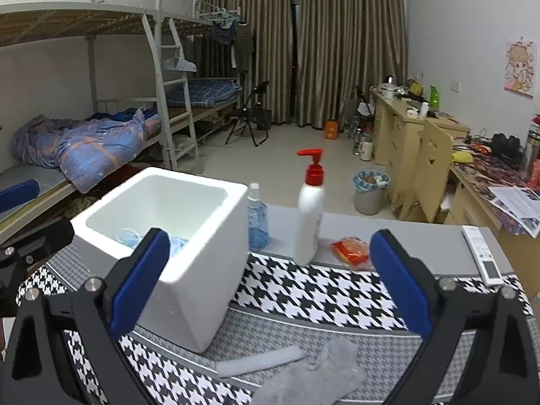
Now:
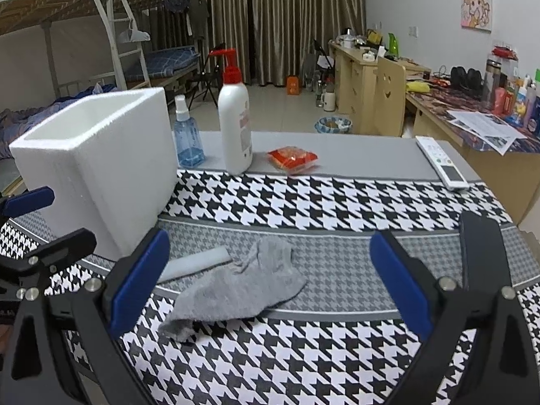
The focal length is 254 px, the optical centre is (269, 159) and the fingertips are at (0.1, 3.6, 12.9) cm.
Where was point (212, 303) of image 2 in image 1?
[293, 400]
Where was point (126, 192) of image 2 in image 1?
[210, 298]
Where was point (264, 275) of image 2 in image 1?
[333, 373]
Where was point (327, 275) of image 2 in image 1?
[382, 371]
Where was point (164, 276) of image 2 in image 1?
[242, 370]
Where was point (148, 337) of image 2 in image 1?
out of view
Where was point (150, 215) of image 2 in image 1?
[223, 307]
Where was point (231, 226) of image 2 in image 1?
[301, 322]
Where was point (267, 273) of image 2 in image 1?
[336, 371]
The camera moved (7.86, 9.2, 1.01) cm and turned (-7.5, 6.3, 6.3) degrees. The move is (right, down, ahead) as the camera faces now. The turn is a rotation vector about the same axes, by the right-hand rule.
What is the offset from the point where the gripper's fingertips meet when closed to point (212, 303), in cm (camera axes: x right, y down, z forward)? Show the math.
Match in image 1: (293, 400)
Lens distortion: too large to triangulate
Depth by eye ~ 18.0 cm
Right of the camera ~ -4.7 cm
Down from the camera ~ 11.9 cm
From the fingertips = (right, down, depth) - fingertips = (-4.7, 11.9, 18.0) - (0.1, 3.6, 12.9) = (-4.8, 8.3, 5.1) cm
Would the fingertips close on that exact spot? no
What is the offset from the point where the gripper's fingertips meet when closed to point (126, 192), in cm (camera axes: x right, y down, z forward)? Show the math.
Match in image 1: (210, 298)
Lens distortion: too large to triangulate
Depth by eye ~ 24.1 cm
Right of the camera ~ -15.5 cm
Down from the camera ~ 3.6 cm
From the fingertips = (right, down, depth) - fingertips = (-15.5, 3.6, 24.1) - (0.1, 3.6, 12.9) = (-15.6, 0.0, 11.2) cm
Would the fingertips close on that exact spot? no
